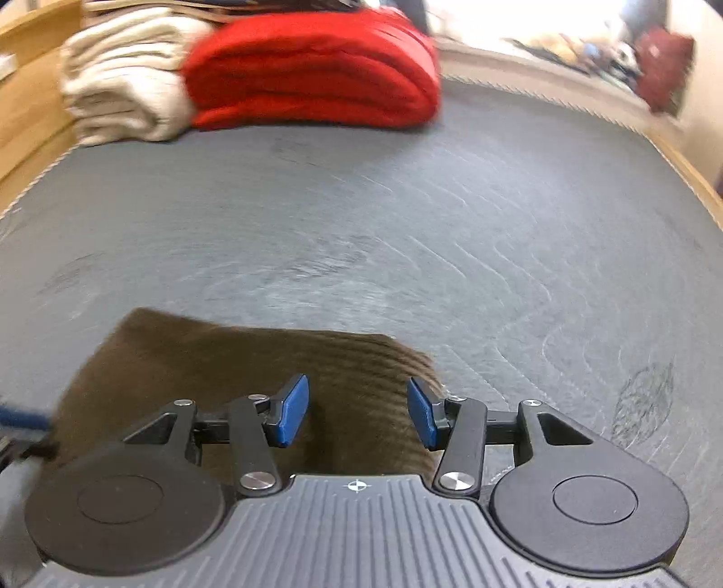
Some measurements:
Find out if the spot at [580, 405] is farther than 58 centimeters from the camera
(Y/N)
N

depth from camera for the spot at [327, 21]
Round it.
~57 centimeters

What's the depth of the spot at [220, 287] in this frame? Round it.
~40 centimeters

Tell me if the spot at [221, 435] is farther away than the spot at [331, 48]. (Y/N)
N

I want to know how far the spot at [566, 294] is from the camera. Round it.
~39 centimeters

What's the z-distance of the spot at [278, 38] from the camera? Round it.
~56 centimeters

